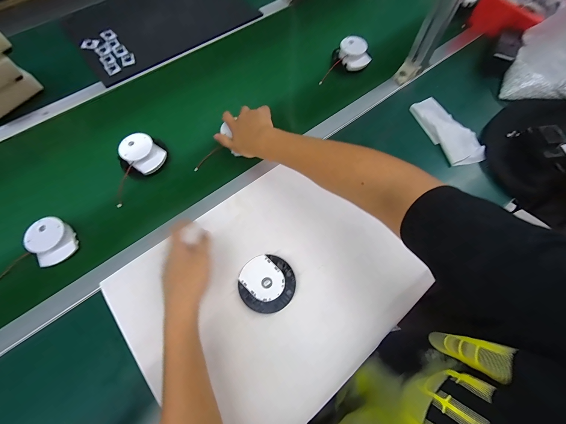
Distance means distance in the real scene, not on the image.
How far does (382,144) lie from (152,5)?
75.8 cm

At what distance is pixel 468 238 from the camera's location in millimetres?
264

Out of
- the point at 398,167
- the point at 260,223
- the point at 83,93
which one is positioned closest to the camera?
the point at 398,167

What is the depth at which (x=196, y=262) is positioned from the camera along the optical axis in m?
0.388

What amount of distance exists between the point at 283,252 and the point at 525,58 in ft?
2.429

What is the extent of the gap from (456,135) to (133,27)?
0.909 meters

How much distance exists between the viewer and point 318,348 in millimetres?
461

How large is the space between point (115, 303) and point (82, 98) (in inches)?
20.59

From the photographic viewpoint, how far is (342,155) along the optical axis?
35.3 cm

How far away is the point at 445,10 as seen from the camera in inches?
21.06

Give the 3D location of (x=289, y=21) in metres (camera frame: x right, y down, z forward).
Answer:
(0.020, -0.601, 0.825)

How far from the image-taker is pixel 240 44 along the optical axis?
2.814ft

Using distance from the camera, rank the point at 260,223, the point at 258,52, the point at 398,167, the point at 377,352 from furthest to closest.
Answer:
the point at 258,52 → the point at 260,223 → the point at 377,352 → the point at 398,167

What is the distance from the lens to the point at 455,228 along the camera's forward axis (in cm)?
27.6

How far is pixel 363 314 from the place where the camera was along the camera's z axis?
18.86 inches

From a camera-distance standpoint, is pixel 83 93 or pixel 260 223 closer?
pixel 260 223

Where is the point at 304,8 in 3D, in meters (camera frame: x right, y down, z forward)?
(0.066, -0.635, 0.815)

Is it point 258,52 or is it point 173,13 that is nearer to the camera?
point 173,13

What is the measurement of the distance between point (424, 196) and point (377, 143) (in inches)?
15.13

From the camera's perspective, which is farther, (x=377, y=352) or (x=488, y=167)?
(x=488, y=167)

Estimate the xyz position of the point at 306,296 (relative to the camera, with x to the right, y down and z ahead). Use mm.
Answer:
(45, 164, 505)

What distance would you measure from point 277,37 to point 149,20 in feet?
1.256

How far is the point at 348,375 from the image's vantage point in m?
0.436
